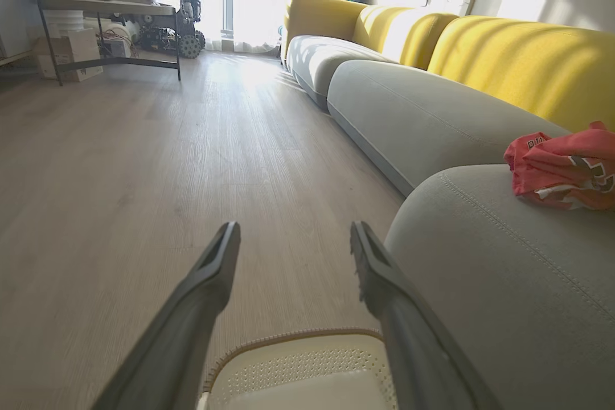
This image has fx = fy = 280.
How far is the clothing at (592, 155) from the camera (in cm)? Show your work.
Real span ≈ 12.9 cm
Opposite edges: (582, 207), (600, 122)
Span in pixels = √((600 - 582)² + (207 - 122)²) = 87 px
Distance = focal length × real span / span in pixels = 280 × 12.9 / 87 = 41.5 cm
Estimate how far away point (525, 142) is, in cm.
46.2
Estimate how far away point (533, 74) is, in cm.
108.9
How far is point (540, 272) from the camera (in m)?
0.369
